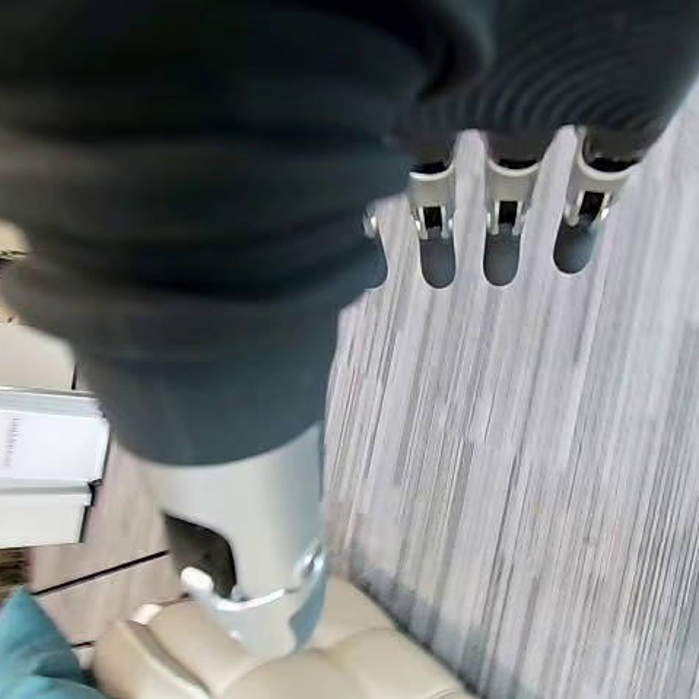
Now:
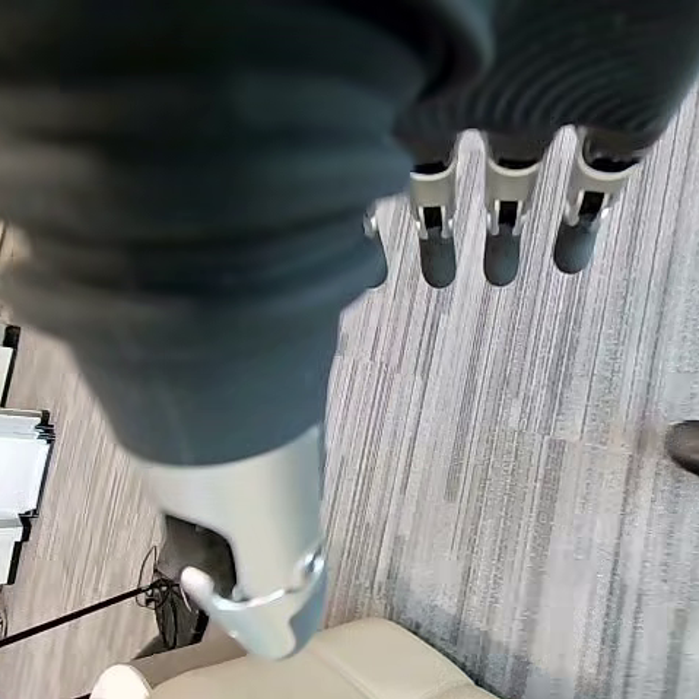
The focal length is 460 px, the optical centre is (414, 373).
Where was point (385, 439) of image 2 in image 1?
[355, 434]
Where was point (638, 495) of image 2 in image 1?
[518, 487]
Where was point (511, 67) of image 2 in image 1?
on the gripper
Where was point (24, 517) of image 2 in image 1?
[91, 485]
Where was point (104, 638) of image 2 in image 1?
[152, 588]
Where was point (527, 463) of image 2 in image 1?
[448, 459]
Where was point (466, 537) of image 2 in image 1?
[405, 514]
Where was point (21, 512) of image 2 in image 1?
[89, 481]
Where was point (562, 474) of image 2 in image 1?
[471, 469]
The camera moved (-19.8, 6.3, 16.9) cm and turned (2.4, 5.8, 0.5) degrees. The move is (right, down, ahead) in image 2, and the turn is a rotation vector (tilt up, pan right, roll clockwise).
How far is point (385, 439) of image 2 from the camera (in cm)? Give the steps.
Match in image 1: (355, 434)
Lens distortion: small
Without the rotation = (355, 434) rotated by (-2.4, -5.8, -0.5) degrees = (307, 456)
Parallax in x = 307 - 385 = -78 px
Pixels from centre = 307 - 414 = -107 px
Depth = (focal length * move right - pixels from centre * move ahead) / parallax = (460 * (-19.8) - (-107) * 16.9) / (-78) = (-9108 - (-1808.3)) / (-78) = -7299.7 / (-78) = 93.6 cm
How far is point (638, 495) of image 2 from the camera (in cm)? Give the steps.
Match in image 1: (518, 487)
Lens distortion: small
Without the rotation = (518, 487) rotated by (-2.4, -5.8, -0.5) degrees = (472, 505)
Parallax in x = 472 - 638 = -166 px
Pixels from centre = 472 - 414 = 58 px
Depth = (focal length * move right - pixels from centre * move ahead) / parallax = (460 * (-19.8) - 58 * 16.9) / (-166) = (-9108 - 980.2) / (-166) = -10088.2 / (-166) = 60.8 cm
